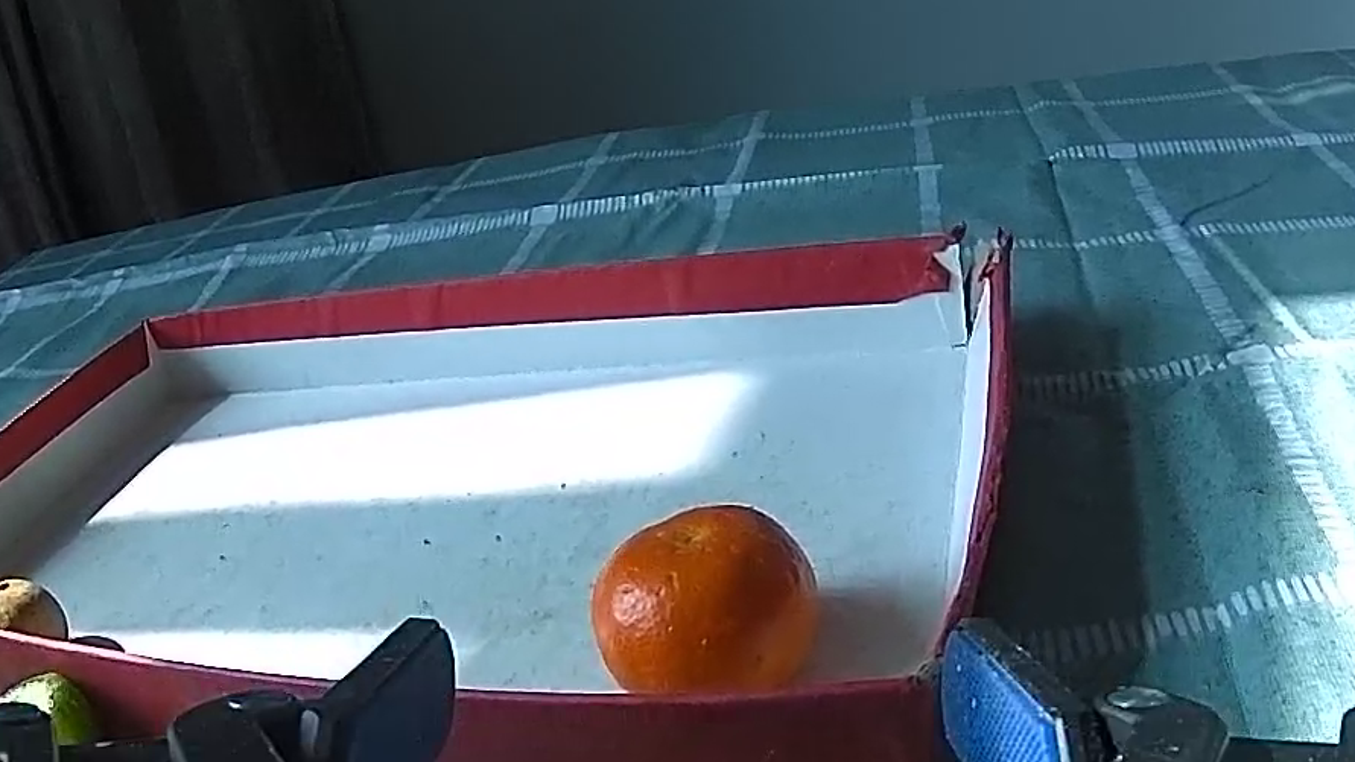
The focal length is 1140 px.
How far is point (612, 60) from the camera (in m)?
1.256
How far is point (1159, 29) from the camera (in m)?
1.001
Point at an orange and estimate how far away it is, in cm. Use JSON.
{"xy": [707, 601], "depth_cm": 20.7}
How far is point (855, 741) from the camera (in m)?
0.175
